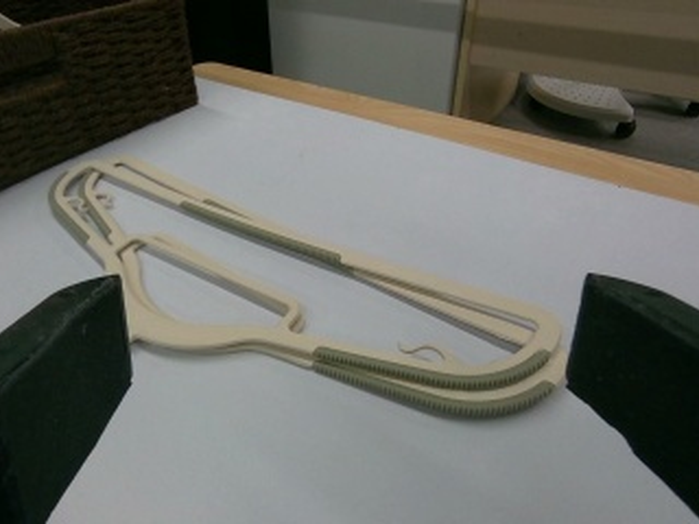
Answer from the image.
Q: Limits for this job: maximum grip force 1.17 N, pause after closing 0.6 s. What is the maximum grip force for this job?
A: 1.17 N
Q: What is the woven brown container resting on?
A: It is resting on the white-topped table.
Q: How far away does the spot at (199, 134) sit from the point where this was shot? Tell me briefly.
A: Maybe 479 mm.
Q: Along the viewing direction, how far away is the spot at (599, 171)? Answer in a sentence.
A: It's roughly 438 mm from the lens.
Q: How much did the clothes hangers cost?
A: The photo can't tell me what they cost.
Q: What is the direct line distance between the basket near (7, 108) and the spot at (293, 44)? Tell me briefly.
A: Estimated: 1460 mm.
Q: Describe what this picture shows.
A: Beige plastic hangers with grey-green ridged grips lie on a white table with a wooden edge, with a brown woven basket behind them and two dark gripper fingers at the sides.
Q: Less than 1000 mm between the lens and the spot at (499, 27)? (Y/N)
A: N
